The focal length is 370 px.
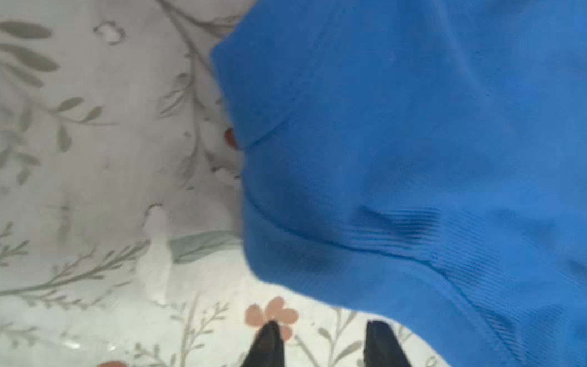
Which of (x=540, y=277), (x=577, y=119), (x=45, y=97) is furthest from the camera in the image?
(x=540, y=277)

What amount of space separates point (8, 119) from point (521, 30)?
0.15 metres

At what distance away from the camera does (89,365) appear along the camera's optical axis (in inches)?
5.15

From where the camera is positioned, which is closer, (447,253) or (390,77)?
(390,77)

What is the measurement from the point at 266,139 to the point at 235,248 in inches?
1.46

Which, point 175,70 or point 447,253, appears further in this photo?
point 447,253

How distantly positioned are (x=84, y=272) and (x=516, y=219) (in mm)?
146

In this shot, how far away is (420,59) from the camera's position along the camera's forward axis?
11.0cm

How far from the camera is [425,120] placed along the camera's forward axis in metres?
0.12

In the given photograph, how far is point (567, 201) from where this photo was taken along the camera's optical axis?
0.458 feet

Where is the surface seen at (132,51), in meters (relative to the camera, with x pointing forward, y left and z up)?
(0.104, 0.043, 0.034)

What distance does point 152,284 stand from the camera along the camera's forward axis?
127mm

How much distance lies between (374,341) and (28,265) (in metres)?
0.10

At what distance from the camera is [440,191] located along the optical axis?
123 millimetres

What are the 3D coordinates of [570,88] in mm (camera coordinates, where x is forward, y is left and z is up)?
(123, -101, 32)

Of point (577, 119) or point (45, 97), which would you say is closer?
point (45, 97)

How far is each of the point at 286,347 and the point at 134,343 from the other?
0.05m

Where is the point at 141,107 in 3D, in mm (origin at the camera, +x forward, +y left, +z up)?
(109, 42, 21)

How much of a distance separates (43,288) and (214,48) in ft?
0.27

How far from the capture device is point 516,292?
0.15 meters

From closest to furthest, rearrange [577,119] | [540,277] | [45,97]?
[45,97] < [577,119] < [540,277]

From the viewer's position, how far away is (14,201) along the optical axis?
0.11m

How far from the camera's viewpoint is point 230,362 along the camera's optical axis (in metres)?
0.14
